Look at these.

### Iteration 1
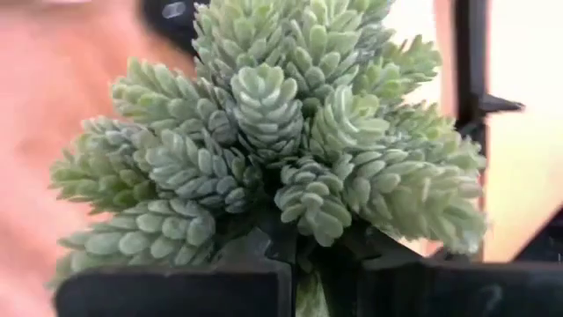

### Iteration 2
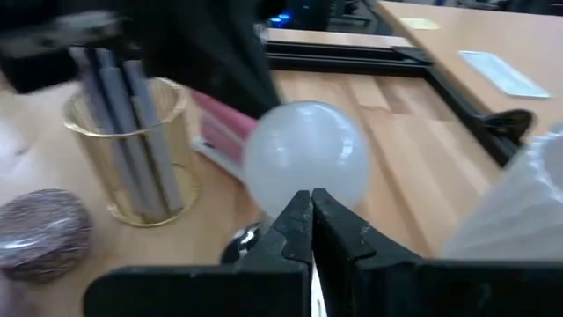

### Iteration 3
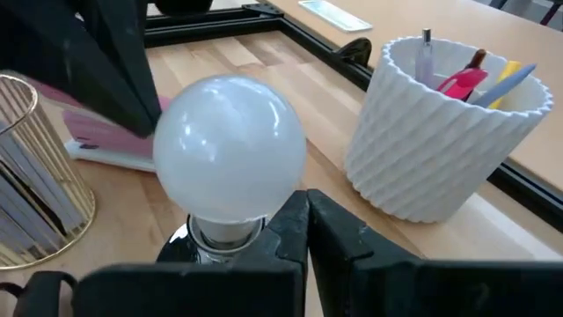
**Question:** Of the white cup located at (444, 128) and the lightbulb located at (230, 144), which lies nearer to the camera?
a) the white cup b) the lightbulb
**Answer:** b

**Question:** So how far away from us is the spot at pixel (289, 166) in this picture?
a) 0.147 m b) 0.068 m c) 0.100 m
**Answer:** c

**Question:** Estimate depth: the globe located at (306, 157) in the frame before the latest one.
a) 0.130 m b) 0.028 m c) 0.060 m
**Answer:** a

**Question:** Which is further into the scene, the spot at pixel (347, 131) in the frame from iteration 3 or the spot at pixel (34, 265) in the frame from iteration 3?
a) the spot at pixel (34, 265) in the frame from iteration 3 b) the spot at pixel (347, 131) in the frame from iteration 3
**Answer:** b

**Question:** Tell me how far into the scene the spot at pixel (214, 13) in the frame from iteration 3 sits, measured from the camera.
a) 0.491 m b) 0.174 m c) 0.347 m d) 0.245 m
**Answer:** a

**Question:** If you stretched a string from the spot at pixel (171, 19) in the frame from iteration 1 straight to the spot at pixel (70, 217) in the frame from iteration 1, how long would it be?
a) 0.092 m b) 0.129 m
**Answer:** b

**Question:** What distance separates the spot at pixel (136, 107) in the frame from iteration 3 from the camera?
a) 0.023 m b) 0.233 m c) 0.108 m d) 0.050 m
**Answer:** c

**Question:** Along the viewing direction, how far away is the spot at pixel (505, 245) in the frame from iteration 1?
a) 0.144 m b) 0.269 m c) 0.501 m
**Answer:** c

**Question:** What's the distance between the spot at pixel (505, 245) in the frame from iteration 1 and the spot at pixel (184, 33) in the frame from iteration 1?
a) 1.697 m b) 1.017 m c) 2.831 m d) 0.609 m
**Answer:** d

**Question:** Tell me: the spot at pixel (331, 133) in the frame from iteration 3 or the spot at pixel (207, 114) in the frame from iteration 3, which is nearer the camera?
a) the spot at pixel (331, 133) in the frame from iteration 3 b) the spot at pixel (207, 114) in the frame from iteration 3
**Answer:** b

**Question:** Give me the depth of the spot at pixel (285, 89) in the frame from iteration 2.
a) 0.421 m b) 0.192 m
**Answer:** a

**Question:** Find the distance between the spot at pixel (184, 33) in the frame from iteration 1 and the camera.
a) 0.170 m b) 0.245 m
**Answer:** a

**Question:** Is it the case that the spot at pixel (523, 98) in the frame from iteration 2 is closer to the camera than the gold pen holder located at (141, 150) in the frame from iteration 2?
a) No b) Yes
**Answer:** a

